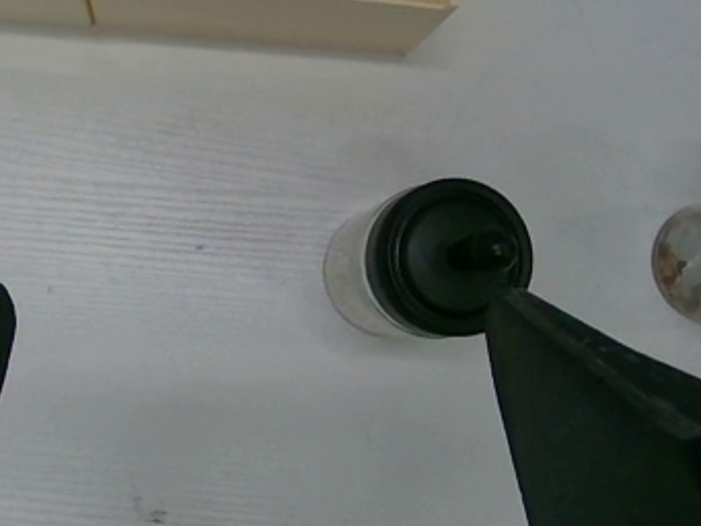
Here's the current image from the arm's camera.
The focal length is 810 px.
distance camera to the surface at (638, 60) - 45.7 centimetres
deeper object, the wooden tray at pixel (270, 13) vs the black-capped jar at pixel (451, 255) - The wooden tray
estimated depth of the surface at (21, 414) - 37.2 centimetres
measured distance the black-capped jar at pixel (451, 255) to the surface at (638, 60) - 22.5 centimetres
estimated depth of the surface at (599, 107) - 44.9 centimetres
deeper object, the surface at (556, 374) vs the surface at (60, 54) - The surface at (60, 54)
